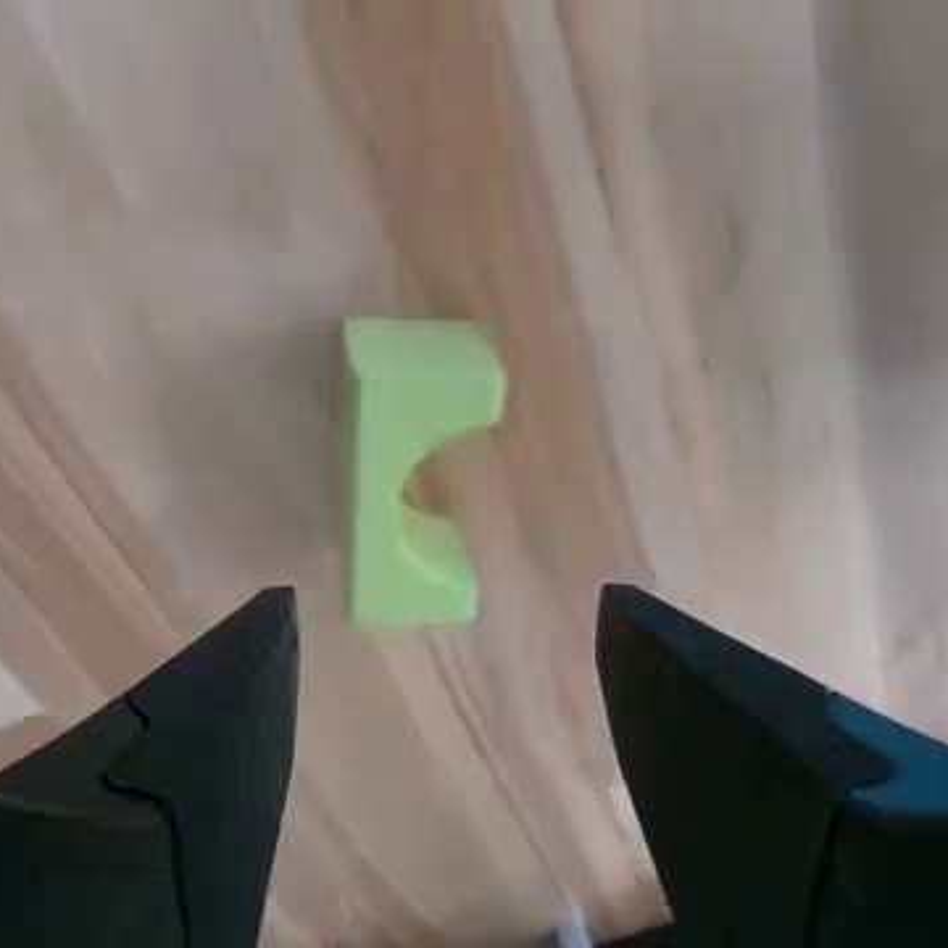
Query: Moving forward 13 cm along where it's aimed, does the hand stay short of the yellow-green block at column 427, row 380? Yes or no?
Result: no
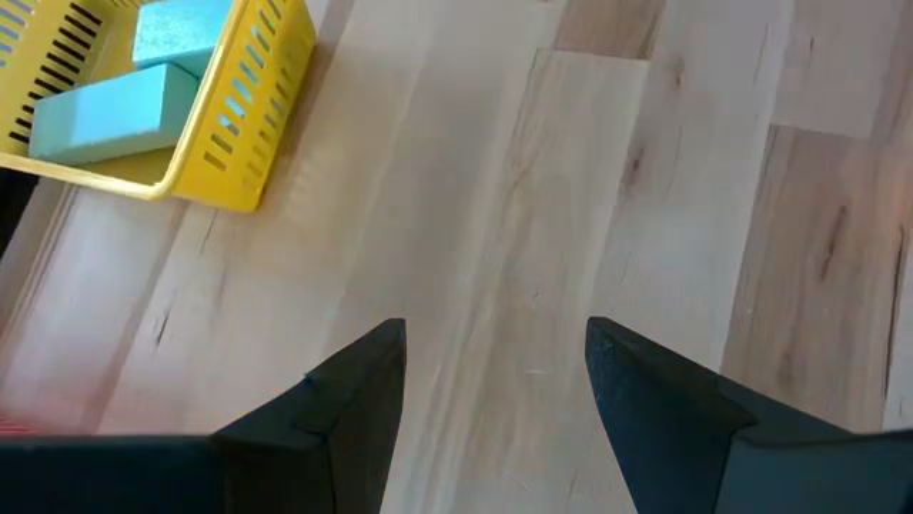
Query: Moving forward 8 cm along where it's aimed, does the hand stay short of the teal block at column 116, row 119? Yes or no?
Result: yes
